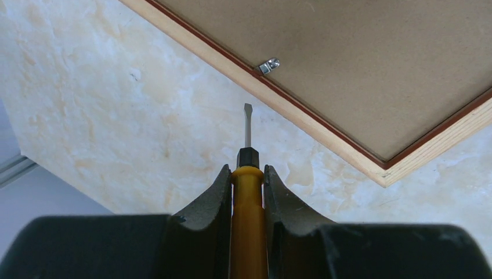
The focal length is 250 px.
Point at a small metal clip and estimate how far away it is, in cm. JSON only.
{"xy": [268, 65], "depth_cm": 19.5}
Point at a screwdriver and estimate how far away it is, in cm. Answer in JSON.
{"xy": [248, 227], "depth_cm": 10.5}
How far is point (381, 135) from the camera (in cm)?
19.2
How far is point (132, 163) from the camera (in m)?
0.360
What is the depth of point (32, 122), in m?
0.410
